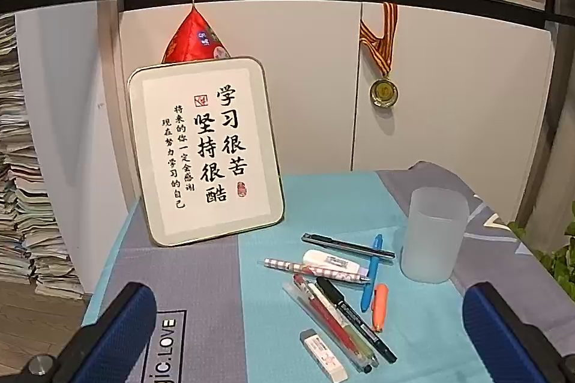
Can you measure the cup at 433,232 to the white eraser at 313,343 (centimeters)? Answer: Best guess: 17.1 cm.
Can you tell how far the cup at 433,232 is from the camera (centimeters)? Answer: I'd say 38.0 cm.
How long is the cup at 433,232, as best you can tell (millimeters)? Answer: I make the cup at 433,232 about 114 mm.
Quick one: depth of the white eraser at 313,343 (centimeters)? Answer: It's roughly 32.7 cm from the lens.
